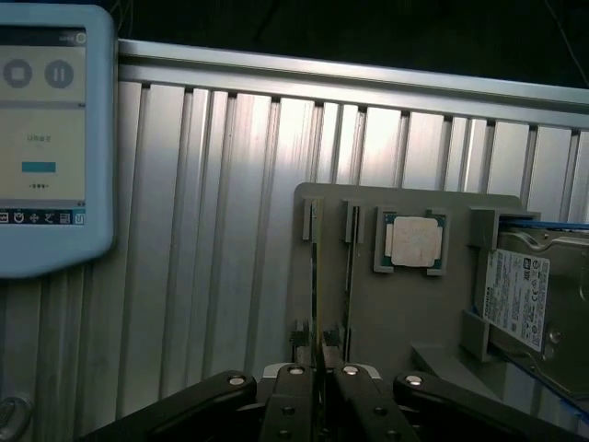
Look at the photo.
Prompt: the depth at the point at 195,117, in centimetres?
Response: 33.1 cm.

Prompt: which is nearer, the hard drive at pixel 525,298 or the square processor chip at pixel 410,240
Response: The hard drive.

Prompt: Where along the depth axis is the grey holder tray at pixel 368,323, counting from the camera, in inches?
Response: 13.1 in.

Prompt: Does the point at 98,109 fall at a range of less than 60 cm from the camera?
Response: Yep.

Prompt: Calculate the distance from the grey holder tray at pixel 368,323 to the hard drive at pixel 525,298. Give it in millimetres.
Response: 129 mm.

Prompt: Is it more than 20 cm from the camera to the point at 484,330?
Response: Yep.

